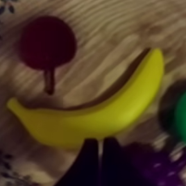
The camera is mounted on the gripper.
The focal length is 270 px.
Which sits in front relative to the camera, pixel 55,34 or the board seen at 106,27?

Pixel 55,34.

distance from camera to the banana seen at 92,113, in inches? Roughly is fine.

About 10 inches.

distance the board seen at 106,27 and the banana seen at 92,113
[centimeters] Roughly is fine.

About 9 centimeters.

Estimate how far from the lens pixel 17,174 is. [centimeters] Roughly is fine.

About 27 centimeters.

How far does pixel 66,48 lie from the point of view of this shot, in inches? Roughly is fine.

About 9 inches.

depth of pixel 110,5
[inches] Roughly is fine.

About 11 inches.

